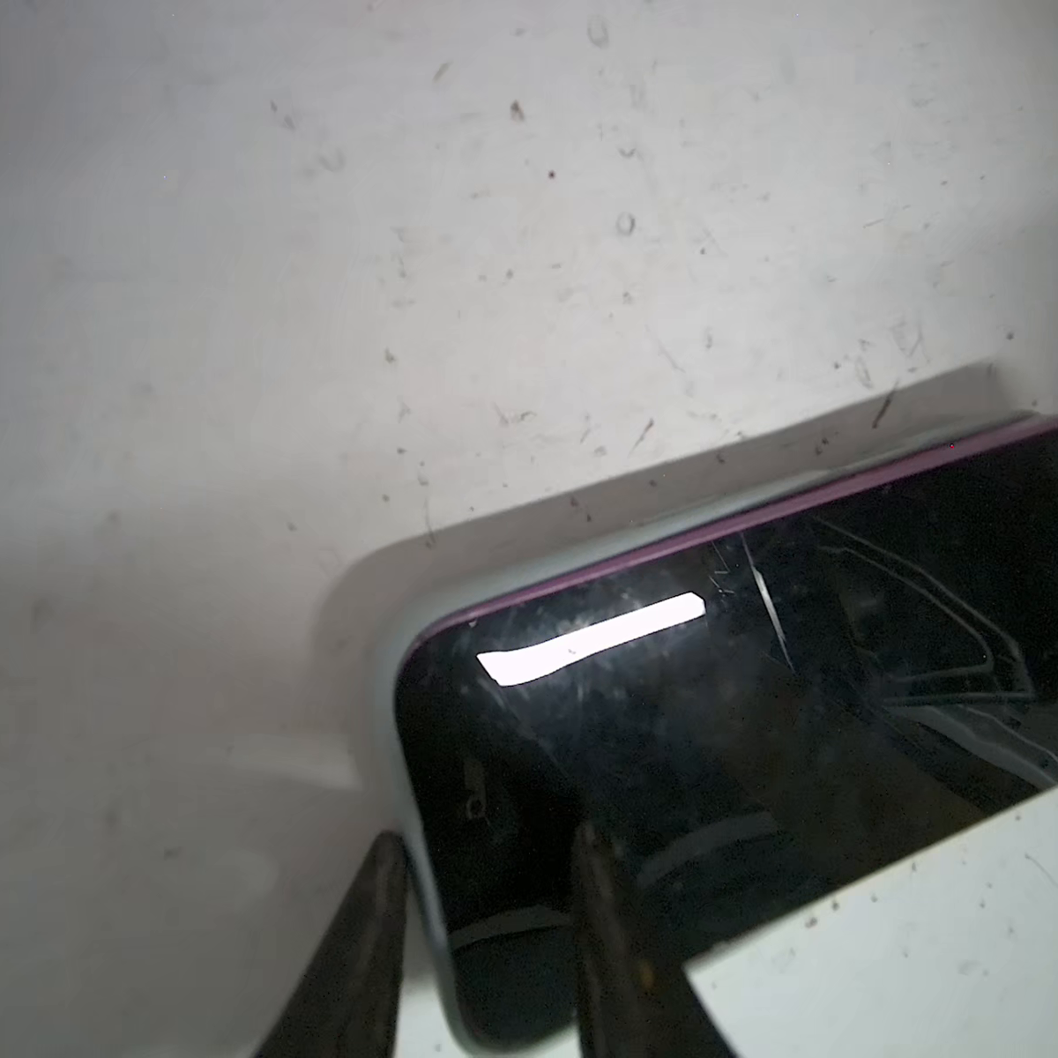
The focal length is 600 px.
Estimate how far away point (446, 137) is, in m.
0.089
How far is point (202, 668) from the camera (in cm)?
8.7
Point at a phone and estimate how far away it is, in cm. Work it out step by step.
Position in the image: (791, 685)
Opposite edges: (706, 511), (833, 891)
Apparent size = sqrt((833 - 706)^2 + (891 - 511)^2) = 401 px
Physical size ≈ 7.2 cm
Distance from the camera = focal length * physical size / apparent size = 600 * 7.2 / 401 = 10.8 cm
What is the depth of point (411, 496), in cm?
9.2
